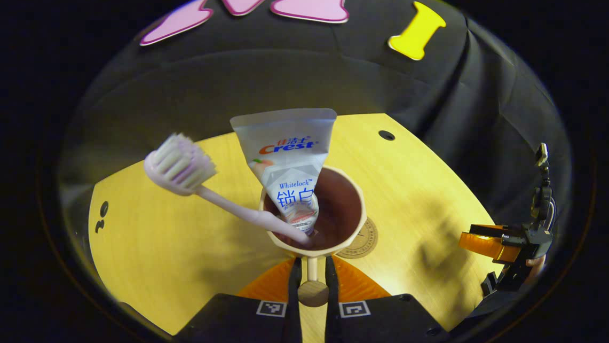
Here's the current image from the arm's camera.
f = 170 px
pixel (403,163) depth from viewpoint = 15 inches
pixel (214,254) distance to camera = 8 inches
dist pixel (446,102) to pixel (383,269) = 30 inches
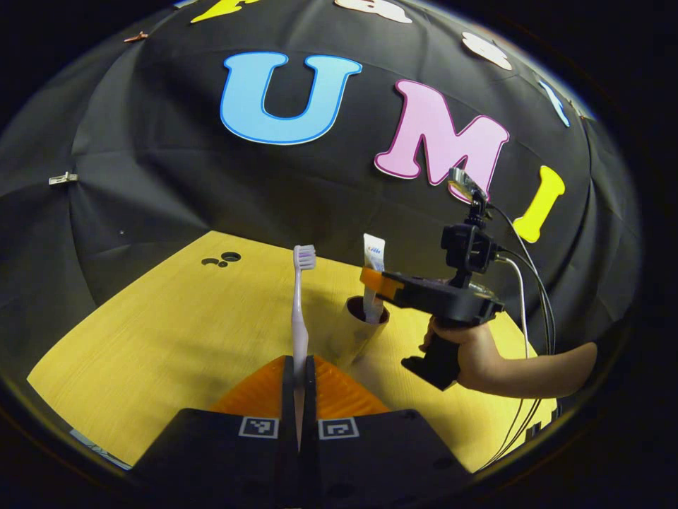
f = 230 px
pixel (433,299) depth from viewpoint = 7 inches
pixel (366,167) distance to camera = 20 inches
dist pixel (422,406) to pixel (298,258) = 13 inches
